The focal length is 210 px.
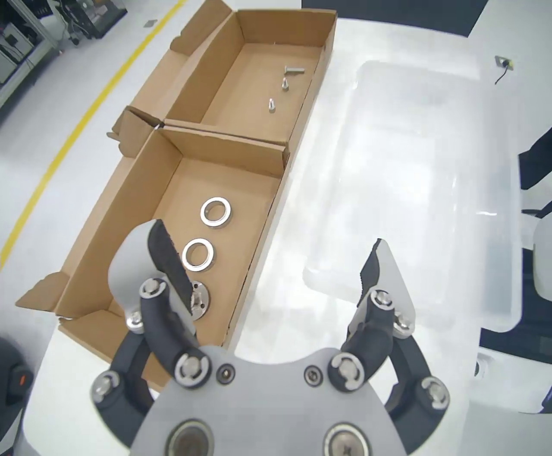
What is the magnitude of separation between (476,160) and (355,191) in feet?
0.661

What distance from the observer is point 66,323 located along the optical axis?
0.251 m

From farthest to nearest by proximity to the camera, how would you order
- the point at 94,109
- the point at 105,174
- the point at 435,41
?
1. the point at 94,109
2. the point at 105,174
3. the point at 435,41

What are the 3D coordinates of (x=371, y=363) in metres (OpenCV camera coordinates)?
(0.034, 0.044, 0.066)

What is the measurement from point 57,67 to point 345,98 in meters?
2.985

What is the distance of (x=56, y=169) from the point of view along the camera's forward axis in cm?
137.0

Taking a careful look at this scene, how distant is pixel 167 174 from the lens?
1.183 feet

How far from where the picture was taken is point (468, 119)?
327mm

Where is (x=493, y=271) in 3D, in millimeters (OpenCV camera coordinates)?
(300, 54, 254)

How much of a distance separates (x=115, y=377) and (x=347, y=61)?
1.819 feet

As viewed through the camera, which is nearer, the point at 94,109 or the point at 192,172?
the point at 192,172

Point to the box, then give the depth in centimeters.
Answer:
(241, 203), 33.1 centimeters

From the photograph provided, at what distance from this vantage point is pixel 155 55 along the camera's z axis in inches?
63.70

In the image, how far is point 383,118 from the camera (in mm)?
348

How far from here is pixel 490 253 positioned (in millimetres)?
261

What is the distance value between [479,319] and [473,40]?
58.1 cm

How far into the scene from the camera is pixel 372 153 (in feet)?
1.085

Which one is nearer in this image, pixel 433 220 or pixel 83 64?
pixel 433 220
